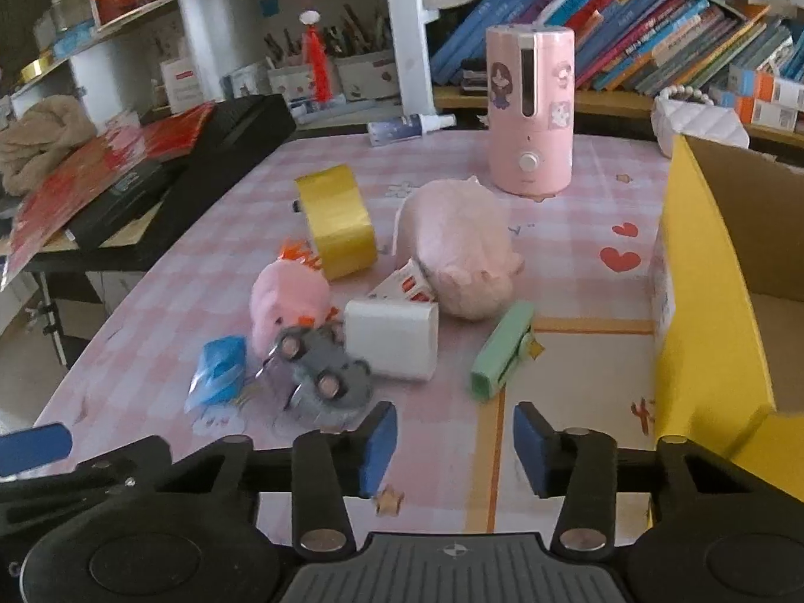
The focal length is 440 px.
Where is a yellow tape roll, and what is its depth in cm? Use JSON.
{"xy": [338, 219], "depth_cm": 29.3}
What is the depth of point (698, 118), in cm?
45.6
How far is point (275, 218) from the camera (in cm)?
43.1
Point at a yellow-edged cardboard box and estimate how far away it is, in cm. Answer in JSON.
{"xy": [798, 289], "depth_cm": 27.6}
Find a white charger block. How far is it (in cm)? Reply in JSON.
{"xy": [387, 334], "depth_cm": 24.7}
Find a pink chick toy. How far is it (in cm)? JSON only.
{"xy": [453, 224], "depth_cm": 27.4}
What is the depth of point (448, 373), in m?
0.266
